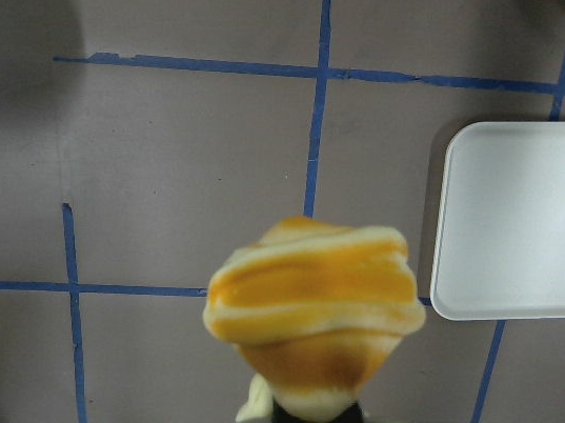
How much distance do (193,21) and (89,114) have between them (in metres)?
0.131

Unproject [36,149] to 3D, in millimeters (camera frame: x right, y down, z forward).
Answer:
(-240, -60, 473)

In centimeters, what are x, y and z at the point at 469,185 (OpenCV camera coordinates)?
(19.3, -2.7, 50.9)

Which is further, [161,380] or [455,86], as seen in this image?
[161,380]

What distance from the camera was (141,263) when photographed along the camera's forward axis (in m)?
0.518

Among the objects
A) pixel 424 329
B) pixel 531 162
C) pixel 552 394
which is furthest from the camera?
pixel 552 394

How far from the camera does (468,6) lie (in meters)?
0.457

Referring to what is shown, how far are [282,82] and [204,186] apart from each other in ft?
0.421

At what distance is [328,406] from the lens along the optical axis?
12.5 cm

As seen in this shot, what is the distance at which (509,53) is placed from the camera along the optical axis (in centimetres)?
47.2

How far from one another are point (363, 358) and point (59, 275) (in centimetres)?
46.9

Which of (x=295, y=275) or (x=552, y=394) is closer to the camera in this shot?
(x=295, y=275)

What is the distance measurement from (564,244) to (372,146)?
0.244m

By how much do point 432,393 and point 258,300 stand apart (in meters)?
0.540

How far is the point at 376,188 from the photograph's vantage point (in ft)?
1.665

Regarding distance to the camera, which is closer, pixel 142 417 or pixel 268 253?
pixel 268 253

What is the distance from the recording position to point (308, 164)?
49.5 centimetres

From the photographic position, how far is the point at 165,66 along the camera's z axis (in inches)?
17.97

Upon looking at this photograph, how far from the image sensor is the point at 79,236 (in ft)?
1.655

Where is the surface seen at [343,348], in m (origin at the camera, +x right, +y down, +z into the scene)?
(0.016, 0.035, 0.125)

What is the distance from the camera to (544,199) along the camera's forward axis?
52.0cm

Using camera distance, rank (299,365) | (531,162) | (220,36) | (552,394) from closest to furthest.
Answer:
(299,365) → (220,36) → (531,162) → (552,394)

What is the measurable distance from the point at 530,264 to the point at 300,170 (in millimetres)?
278
